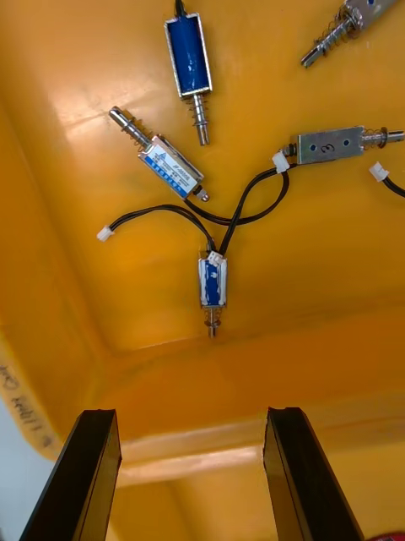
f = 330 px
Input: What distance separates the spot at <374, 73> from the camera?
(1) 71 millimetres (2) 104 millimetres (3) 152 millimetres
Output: 3
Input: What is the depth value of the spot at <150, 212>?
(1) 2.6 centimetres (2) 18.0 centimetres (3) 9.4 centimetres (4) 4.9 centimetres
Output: 2
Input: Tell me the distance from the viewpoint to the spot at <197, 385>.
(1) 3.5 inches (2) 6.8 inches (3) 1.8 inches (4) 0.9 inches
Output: 2
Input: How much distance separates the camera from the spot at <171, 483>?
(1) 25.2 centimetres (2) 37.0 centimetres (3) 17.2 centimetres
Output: 1
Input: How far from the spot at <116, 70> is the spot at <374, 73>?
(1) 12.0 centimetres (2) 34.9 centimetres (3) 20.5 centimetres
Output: 1
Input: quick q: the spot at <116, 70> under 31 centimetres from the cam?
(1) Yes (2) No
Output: 1
